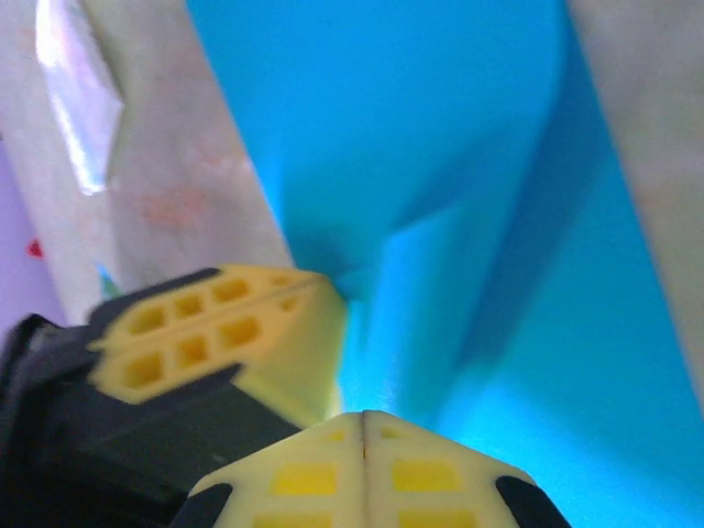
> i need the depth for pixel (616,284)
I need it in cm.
About 7.6 cm.
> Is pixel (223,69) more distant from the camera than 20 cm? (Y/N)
N.
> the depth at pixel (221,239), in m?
About 0.179 m.
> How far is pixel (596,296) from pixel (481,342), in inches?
About 1.1 in.
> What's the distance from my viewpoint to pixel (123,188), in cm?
About 24.8 cm.
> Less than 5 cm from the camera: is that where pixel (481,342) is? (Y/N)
N.
